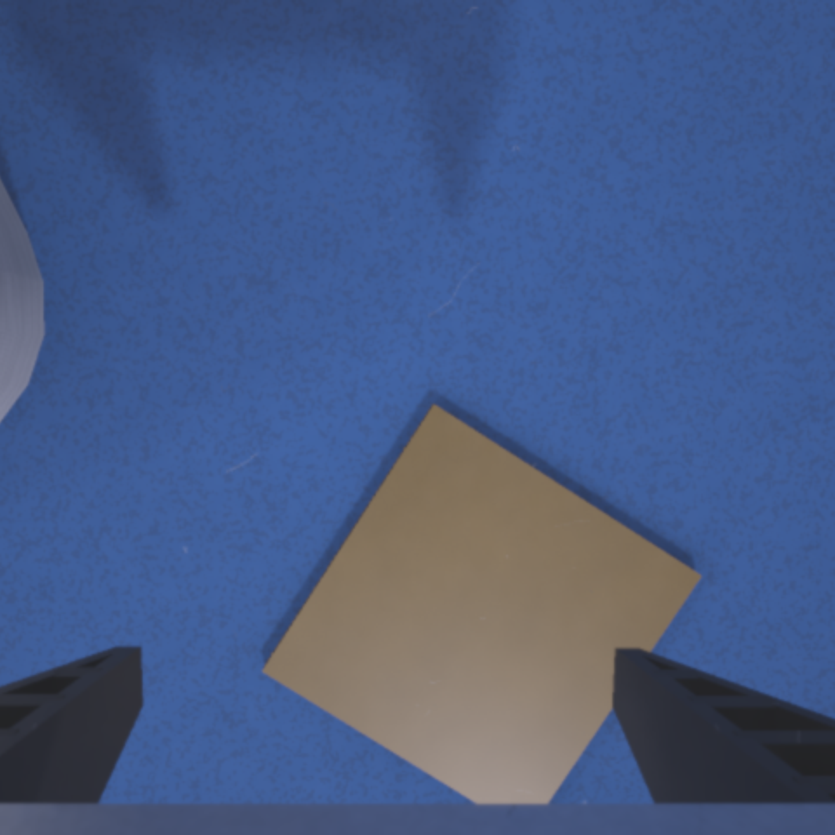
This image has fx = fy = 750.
Q1. from the fingertips, is the tile at (479, 616) under 200 millimeters away
Reply YES or NO.
A1. YES

Q2. to reach the surface at (601, 267) the gripper should move how much each direction in its frame
(in millimeters) Digits only. Use signs: + is right and down and forward.
A2. (+69, -78, +117)

Q3. I'm aiming for the surface at (768, 371): left or right from here?
A3. right

Q4. how far ahead along the gripper direction is the surface at (768, 371)
(in millimeters) Digits only.
A4. 114

